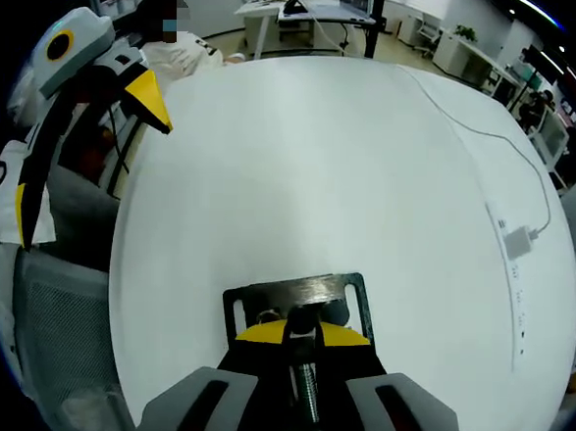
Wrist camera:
[request] Please determine how far apart the surface at column 398, row 231 and the surface at column 349, row 109 are.
[reply] roughly 21.4 cm
[request] Please determine how far apart the surface at column 425, row 237 and the surface at column 450, row 284 are.
[reply] roughly 6.7 cm
[request] Please determine how far apart the surface at column 349, row 127 and the surface at column 394, row 100 are.
[reply] roughly 15.0 cm
[request] Compute the depth of the surface at column 394, row 100 in camera coordinates.
[reply] roughly 31.6 cm
[request] Which is farther away in this picture, the surface at column 349, row 109 or the surface at column 450, row 284?
[reply] the surface at column 349, row 109
